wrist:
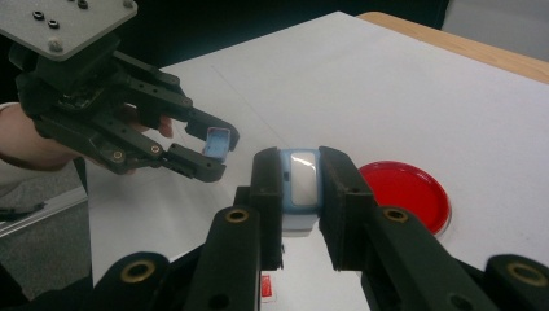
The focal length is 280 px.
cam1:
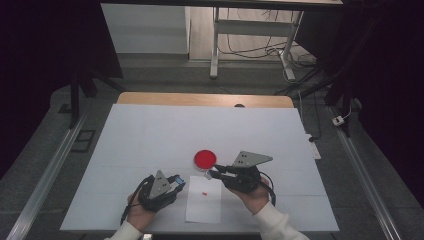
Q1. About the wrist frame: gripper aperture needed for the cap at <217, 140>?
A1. 16 mm.

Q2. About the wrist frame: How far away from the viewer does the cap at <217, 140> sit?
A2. 203 mm.

